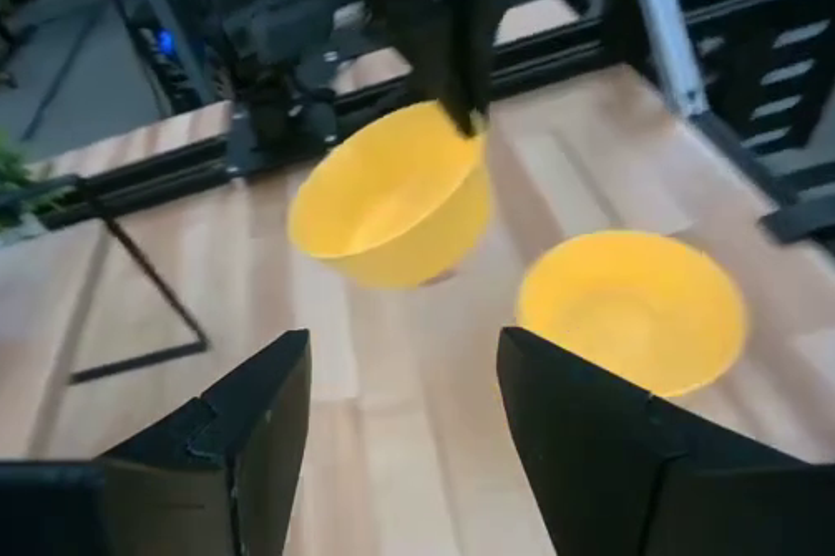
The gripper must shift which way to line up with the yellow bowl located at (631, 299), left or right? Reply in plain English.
Right, that's it.
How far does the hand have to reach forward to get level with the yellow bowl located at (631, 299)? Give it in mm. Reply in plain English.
230 mm in the pointing direction.
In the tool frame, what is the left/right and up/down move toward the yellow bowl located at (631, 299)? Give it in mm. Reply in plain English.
You'd move 169 mm to the right and 90 mm down.
